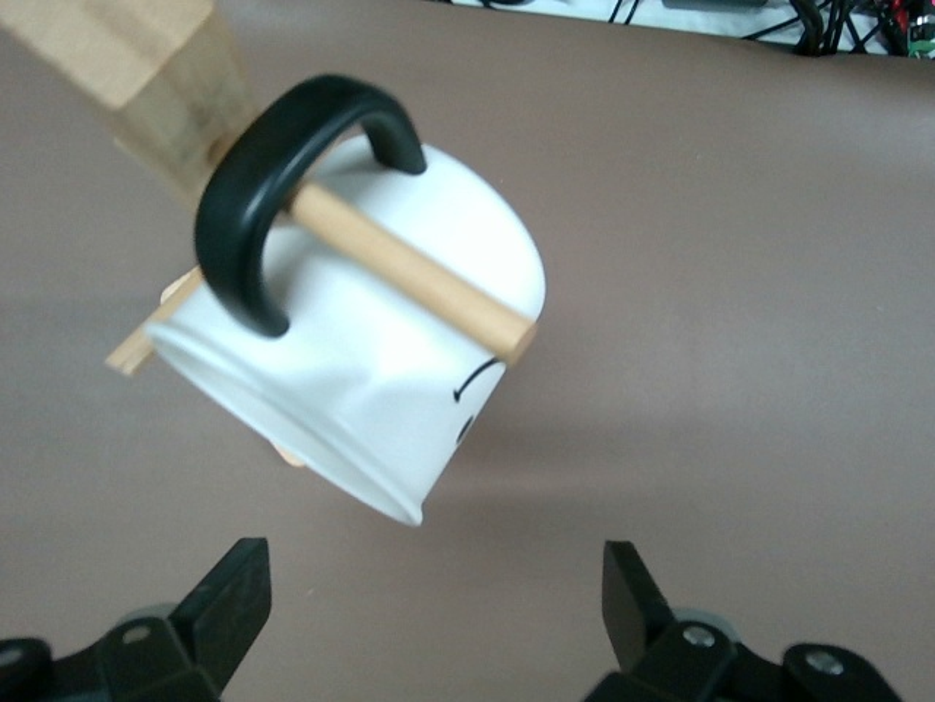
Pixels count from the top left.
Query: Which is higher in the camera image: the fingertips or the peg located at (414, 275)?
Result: In the camera image, the peg located at (414, 275) appears higher than the fingertips.
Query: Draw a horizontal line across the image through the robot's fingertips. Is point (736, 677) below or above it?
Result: In the image, point (736, 677) is below the robot's fingertips.
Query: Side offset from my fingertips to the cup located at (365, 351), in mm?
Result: Roughly 16 mm left for the cup located at (365, 351).
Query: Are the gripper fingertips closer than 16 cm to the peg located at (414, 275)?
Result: yes
